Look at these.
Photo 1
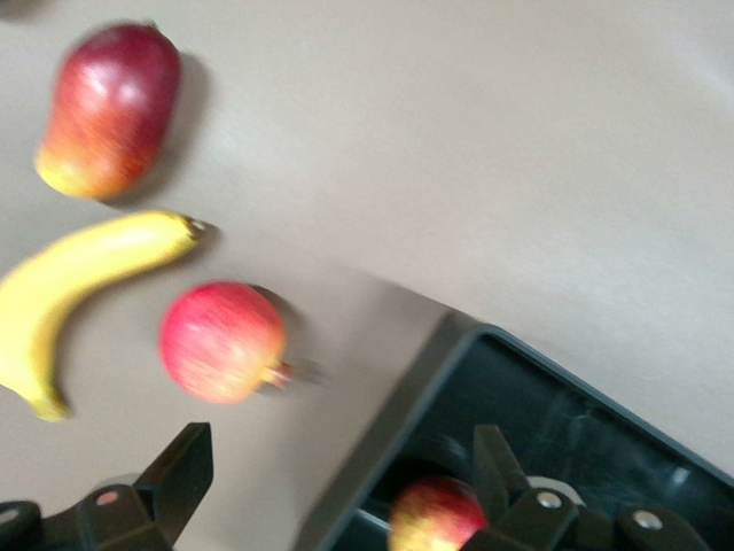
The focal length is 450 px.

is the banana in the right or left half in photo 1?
left

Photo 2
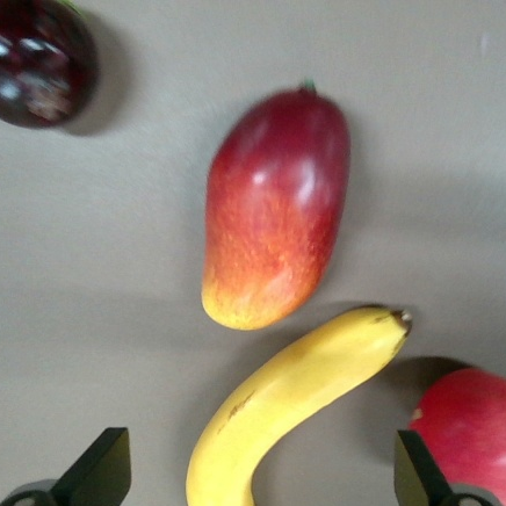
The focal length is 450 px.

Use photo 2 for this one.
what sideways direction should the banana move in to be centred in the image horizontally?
left

